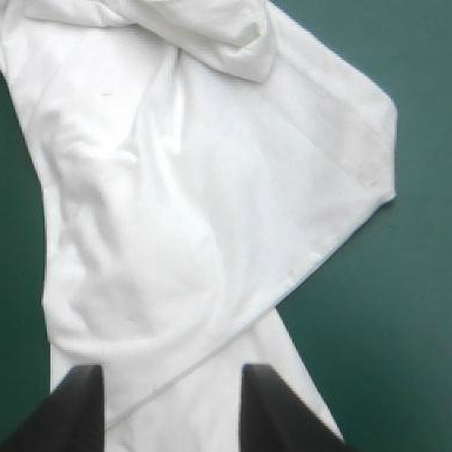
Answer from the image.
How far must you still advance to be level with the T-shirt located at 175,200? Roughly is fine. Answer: The forward offset of the T-shirt located at 175,200 from the gripper's fingertips along the approach axis is 0.28 m.
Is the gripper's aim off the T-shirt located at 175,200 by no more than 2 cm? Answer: no
